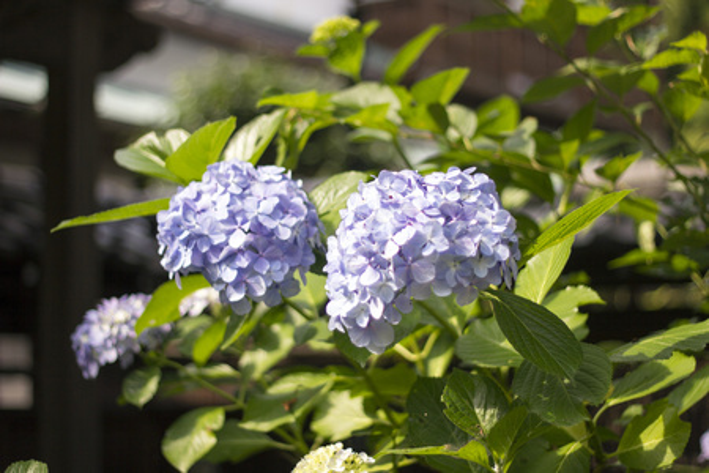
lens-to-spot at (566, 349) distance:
85.6 centimetres
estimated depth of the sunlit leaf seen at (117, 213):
102.3 centimetres
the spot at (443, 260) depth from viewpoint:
86.1 centimetres
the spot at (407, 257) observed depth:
85.5 centimetres
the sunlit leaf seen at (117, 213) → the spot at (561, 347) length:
37.8 centimetres
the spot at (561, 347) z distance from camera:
85.6 centimetres
